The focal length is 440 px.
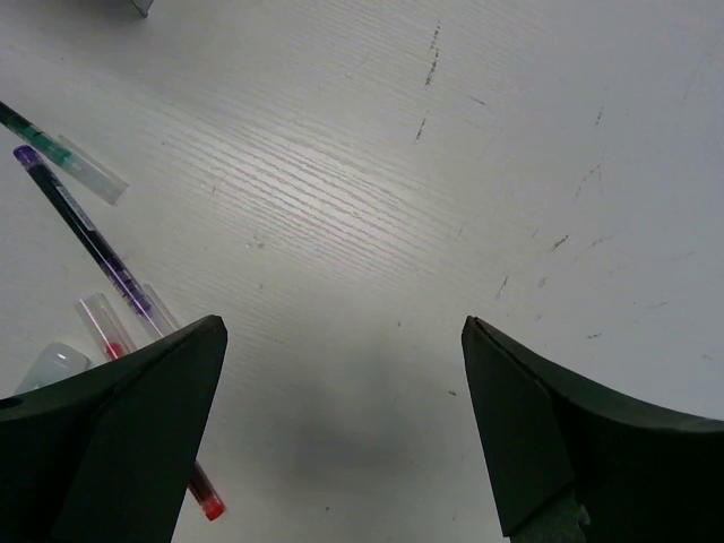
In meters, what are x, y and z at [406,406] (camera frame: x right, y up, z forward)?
(0.026, -0.075, 0.258)

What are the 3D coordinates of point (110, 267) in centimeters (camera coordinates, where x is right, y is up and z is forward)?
(-13.8, 0.6, 24.1)

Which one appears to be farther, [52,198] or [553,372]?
[52,198]

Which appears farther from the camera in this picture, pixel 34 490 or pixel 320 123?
pixel 320 123

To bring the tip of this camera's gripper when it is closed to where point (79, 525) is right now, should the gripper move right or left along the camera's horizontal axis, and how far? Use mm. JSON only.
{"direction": "left", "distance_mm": 43}

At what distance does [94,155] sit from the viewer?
244mm

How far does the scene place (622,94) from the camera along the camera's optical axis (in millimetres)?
267

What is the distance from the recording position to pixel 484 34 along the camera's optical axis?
260 mm

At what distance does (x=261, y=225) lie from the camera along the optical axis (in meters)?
0.25

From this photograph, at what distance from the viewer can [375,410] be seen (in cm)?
25.7

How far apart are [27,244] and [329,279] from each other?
0.17m

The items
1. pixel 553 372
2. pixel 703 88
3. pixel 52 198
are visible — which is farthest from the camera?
pixel 703 88

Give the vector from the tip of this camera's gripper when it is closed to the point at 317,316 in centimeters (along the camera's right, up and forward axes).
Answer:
(-1.9, -0.5, 10.5)

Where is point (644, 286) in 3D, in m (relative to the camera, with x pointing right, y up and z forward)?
(0.173, -0.005, 0.269)

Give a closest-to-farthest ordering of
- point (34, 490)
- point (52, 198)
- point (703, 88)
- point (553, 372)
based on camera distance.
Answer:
point (34, 490) < point (553, 372) < point (52, 198) < point (703, 88)

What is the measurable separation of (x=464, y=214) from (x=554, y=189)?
0.06 meters

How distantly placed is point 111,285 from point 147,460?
179 mm

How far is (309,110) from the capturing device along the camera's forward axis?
25.3 cm

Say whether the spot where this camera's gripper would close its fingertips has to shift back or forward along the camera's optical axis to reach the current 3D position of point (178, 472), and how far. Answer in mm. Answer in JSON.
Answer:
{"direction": "back", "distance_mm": 37}

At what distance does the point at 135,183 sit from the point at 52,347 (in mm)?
102

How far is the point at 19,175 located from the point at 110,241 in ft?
0.20

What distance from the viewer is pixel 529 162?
263 millimetres

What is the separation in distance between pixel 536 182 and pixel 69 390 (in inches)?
9.97

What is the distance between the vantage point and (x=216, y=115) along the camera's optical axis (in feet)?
0.82

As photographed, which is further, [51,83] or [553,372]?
[51,83]

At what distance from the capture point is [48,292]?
24.3cm

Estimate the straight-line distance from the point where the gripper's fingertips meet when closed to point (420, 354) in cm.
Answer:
12.0
